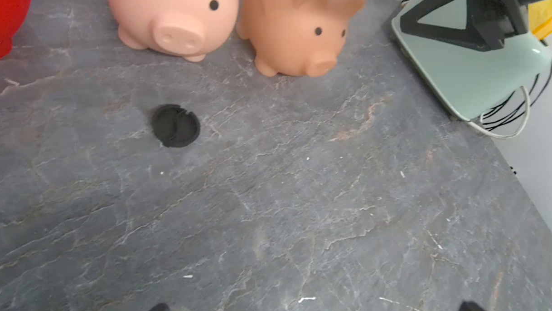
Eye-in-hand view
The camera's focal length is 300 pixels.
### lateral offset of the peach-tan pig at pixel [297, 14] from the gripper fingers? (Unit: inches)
left 0.6 in

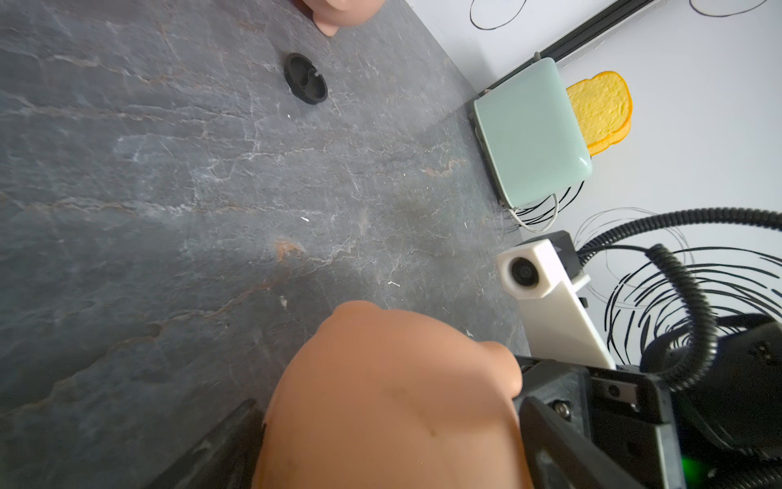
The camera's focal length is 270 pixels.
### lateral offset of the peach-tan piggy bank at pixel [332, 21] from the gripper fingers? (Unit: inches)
left 1.9 in

